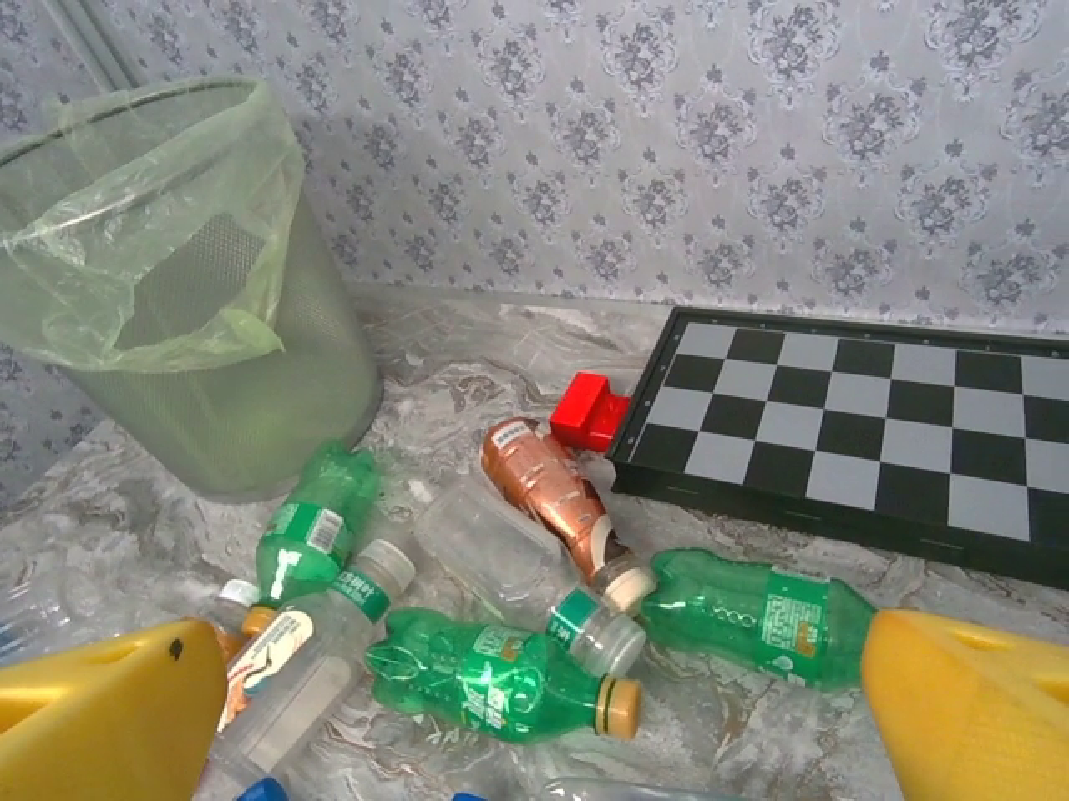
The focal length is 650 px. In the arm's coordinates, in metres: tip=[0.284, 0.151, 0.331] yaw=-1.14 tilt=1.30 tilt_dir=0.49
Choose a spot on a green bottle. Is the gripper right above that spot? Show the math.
Green bottle: at (752, 616)
Going straight down, the gripper lands: below the image
Offset right in the image: about 0.060 m
Offset up in the image: about 0.141 m
Image right, in the arm's axes = (cos(yaw), sin(yaw)) = (cos(-1.14), sin(-1.14)) = (0.418, -0.909)
Image up, in the arm's axes = (-sin(yaw), cos(yaw)) = (0.909, 0.418)
Move = offset right * image right + offset up * image up = 0.060 * (0.418, -0.909) + 0.141 * (0.909, 0.418) = (0.153, 0.004) m
New position = tip + move = (0.284, 0.151) + (0.153, 0.004) = (0.437, 0.155) m
Distance to move = sqrt(0.153^2 + 0.004^2) = 0.153 m
Lined up (within 0.02 m)? 0.153 >= 0.02, so no
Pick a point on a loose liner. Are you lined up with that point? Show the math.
Loose liner: at (152, 251)
Going straight down, the gripper lands: below the image
Offset right in the image: about -0.238 m
Offset up in the image: about 0.296 m
Image right, in the arm's axes = (cos(yaw), sin(yaw)) = (cos(-1.14), sin(-1.14)) = (0.418, -0.909)
Image up, in the arm's axes = (-sin(yaw), cos(yaw)) = (0.909, 0.418)
Move = offset right * image right + offset up * image up = -0.238 * (0.418, -0.909) + 0.296 * (0.909, 0.418) = (0.170, 0.340) m
New position = tip + move = (0.284, 0.151) + (0.170, 0.340) = (0.454, 0.491) m
Distance to move = sqrt(0.170^2 + 0.340^2) = 0.380 m
Lined up (within 0.02 m)? 0.380 >= 0.02, so no
